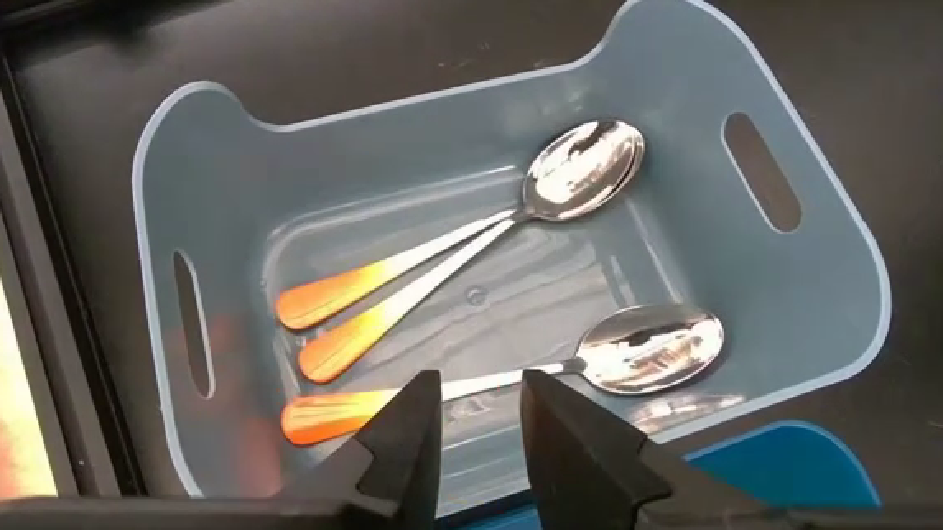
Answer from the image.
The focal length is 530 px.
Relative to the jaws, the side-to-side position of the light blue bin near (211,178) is 86 millimeters left.
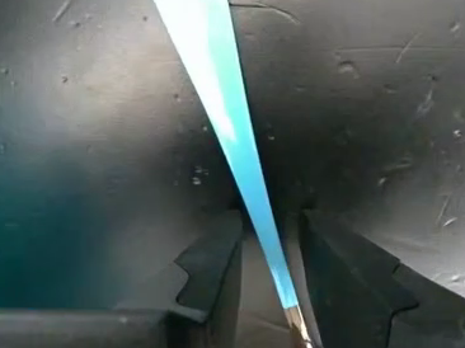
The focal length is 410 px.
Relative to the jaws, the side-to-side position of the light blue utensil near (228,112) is 11 millimeters left.
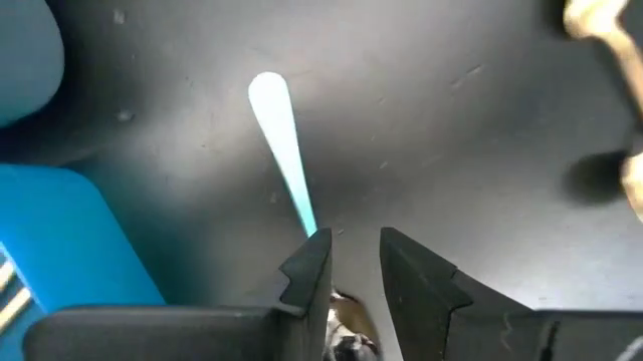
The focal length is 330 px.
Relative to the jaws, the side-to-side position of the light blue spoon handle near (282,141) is 31 millimeters left.
